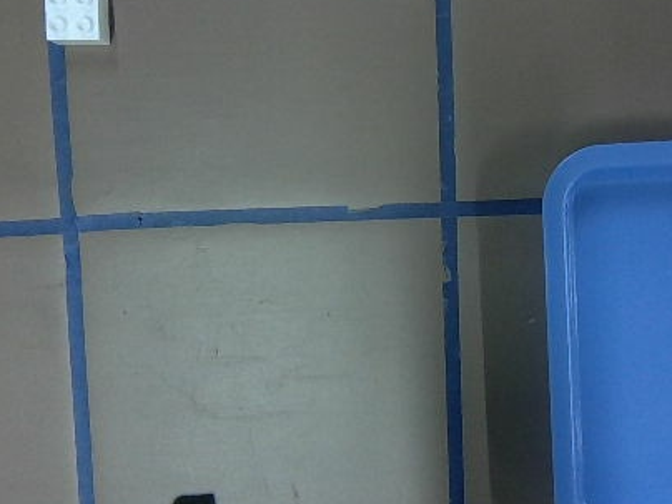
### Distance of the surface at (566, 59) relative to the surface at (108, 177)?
30.1 cm

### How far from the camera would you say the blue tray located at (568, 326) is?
46.4 cm

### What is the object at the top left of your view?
It is a white toy building brick with round studs on top.

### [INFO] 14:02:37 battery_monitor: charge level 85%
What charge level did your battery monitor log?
The battery monitor logged a charge level of 85%.

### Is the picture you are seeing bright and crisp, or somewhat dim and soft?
It is somewhat dim and a little soft, though the main shapes are still clear.

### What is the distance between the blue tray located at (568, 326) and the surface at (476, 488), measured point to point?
12.8 cm

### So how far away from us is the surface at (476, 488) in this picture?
50.8 cm

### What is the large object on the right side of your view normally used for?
It is a tray, normally used for holding or carrying things.

